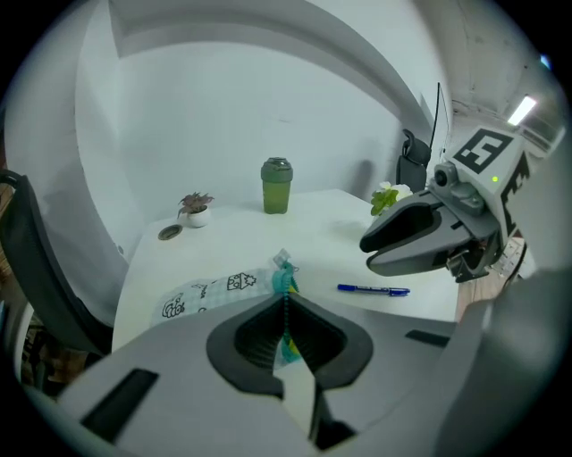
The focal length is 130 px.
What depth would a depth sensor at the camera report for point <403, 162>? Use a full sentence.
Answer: The estimated depth of point <403, 162> from the camera is 51 centimeters.
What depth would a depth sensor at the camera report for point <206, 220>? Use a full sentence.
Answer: The estimated depth of point <206, 220> from the camera is 32 centimeters.
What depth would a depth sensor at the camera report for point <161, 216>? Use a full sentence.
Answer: The estimated depth of point <161, 216> from the camera is 39 centimeters.
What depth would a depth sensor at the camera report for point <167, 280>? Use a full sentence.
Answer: The estimated depth of point <167, 280> from the camera is 18 centimeters.
